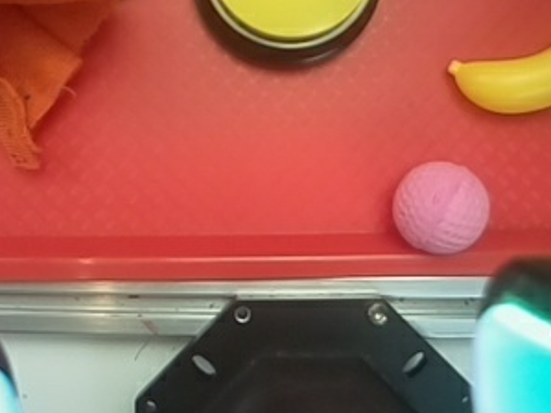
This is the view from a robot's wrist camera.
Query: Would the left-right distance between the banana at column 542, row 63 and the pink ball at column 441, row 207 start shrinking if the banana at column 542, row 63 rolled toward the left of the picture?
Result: yes
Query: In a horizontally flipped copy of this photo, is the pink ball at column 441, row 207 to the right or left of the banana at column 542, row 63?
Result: right
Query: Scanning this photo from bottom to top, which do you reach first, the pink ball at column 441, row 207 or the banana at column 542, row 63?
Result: the pink ball
